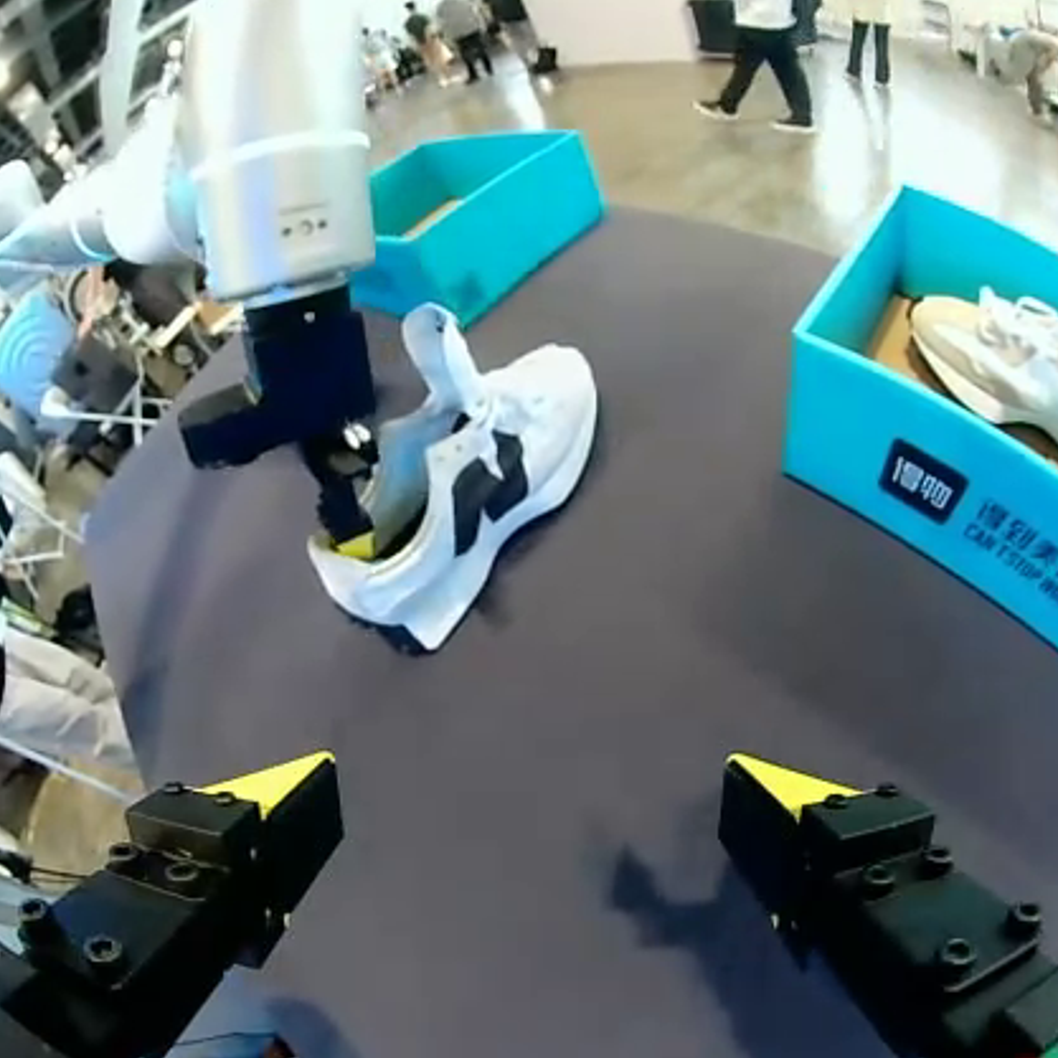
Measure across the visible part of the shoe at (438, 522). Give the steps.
Physical size ≈ 21.9 cm
Edge pixels: (392, 632), (506, 366)
Apparent size = √((506 − 392)² + (632 − 366)²) = 289 px
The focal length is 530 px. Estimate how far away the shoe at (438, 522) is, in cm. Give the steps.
Depth = focal length × physical size / apparent size = 530 × 21.9 / 289 = 40.2 cm
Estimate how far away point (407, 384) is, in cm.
58.1
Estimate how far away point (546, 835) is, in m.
0.326
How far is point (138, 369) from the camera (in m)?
2.064
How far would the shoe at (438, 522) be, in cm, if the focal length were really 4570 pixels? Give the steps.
Depth = focal length × physical size / apparent size = 4570 × 21.9 / 289 = 346.3 cm
